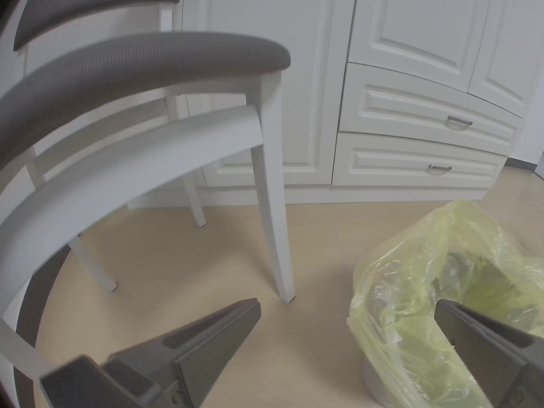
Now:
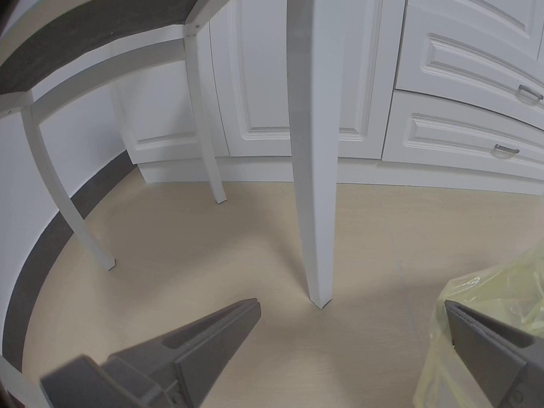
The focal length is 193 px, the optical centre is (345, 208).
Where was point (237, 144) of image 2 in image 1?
[212, 177]
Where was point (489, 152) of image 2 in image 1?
[424, 171]
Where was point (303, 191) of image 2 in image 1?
[269, 235]
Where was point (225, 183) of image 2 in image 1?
[204, 208]
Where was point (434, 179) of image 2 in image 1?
[378, 196]
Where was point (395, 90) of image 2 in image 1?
[338, 131]
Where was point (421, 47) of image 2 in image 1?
[359, 96]
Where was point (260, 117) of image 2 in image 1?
[231, 155]
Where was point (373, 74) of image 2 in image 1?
[320, 120]
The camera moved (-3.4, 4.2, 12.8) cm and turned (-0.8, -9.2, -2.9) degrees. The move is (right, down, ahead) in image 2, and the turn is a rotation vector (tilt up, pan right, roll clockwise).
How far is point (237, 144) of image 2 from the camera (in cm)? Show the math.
In image 1: (212, 177)
Lens distortion: too large to triangulate
Estimated depth ~ 43.8 cm
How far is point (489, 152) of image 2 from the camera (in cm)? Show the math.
In image 1: (424, 171)
Lens distortion: too large to triangulate
Estimated depth ~ 48.2 cm
